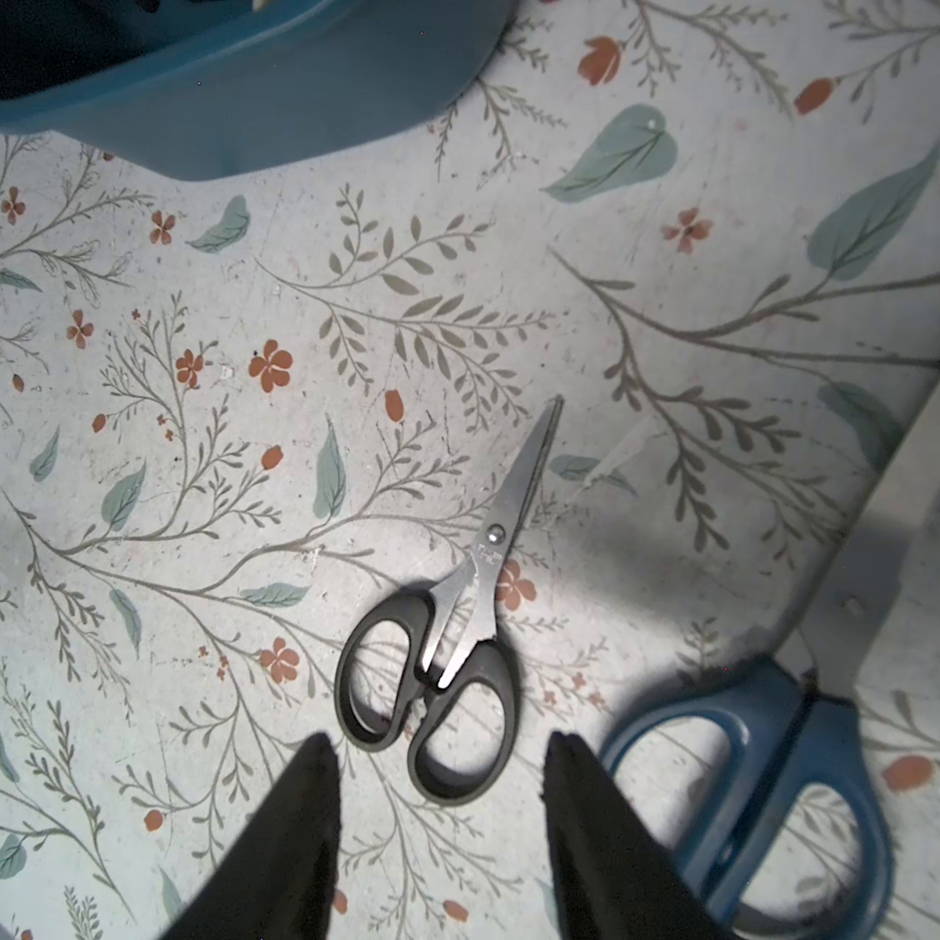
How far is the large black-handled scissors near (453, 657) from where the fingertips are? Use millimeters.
The gap is 64 millimeters.
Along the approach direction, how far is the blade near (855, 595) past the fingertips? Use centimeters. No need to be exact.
Close to 3 centimeters.
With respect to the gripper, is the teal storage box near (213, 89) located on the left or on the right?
My answer: left.
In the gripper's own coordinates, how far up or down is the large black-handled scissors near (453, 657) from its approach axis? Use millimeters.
It's 33 millimeters down in the gripper's frame.
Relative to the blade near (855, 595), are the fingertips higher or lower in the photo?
In the photo, the fingertips appear lower than the blade near (855, 595).
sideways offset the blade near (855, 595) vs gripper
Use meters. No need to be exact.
Close to 0.09 meters right.
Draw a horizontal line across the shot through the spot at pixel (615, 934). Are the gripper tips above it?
Yes.
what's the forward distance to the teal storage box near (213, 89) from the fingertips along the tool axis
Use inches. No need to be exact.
Roughly 3 inches.
